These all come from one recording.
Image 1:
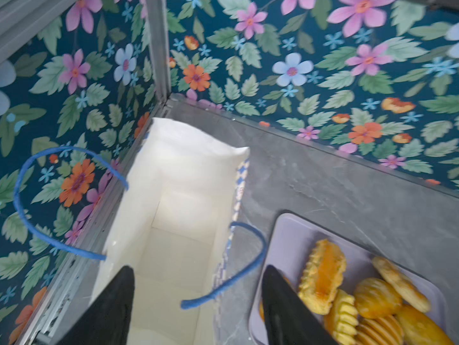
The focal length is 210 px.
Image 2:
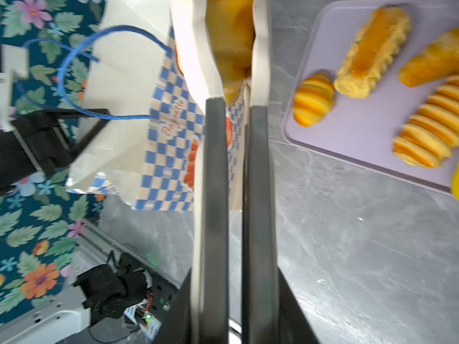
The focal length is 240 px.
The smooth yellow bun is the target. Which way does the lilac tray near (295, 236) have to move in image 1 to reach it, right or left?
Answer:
Right
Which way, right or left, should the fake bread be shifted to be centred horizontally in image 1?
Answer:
Left
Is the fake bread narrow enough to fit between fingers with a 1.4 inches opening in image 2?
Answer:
No
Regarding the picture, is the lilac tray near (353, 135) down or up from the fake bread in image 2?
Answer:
Down
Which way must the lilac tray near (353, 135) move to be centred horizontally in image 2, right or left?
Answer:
Left
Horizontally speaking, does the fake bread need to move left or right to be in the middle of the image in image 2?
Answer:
Left
